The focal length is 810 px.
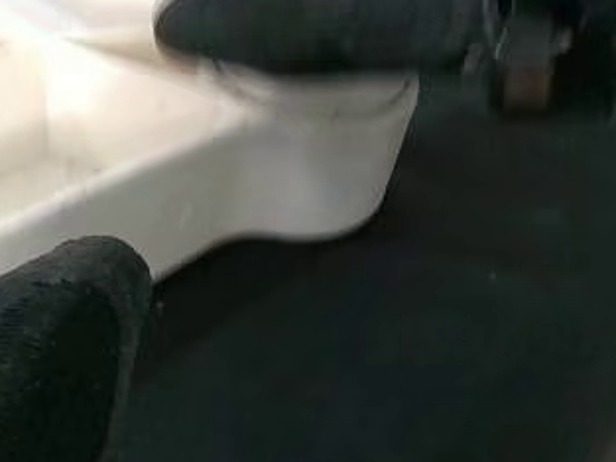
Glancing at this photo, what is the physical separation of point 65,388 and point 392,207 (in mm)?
181

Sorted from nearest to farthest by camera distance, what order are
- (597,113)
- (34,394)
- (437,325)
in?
1. (34,394)
2. (597,113)
3. (437,325)

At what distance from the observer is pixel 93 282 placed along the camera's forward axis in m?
0.087

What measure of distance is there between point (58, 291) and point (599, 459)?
0.160 metres

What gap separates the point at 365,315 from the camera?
0.707ft

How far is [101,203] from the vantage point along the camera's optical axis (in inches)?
6.78

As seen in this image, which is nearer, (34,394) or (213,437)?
(34,394)

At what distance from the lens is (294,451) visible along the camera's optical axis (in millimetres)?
184

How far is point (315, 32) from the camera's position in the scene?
0.154 meters

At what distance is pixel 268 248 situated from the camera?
9.05 inches

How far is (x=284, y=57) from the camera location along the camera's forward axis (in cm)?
16.1

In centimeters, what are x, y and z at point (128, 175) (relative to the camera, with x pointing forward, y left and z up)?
(17.6, 3.9, 1.2)

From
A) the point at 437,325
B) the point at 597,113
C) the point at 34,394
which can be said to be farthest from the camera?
the point at 437,325

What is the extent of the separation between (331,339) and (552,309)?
6.5 centimetres

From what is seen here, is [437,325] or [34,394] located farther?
[437,325]

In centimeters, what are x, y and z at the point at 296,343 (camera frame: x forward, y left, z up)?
(20.7, 0.3, -2.8)

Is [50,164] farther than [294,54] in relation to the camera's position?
Yes

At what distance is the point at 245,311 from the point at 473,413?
0.063 meters

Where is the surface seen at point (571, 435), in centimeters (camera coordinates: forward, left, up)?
(19.9, -6.5, -5.0)

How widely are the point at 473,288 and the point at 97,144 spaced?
0.113 meters

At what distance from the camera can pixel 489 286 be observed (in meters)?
0.229

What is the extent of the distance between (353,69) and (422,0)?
21 millimetres

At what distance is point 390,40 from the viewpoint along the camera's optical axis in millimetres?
150
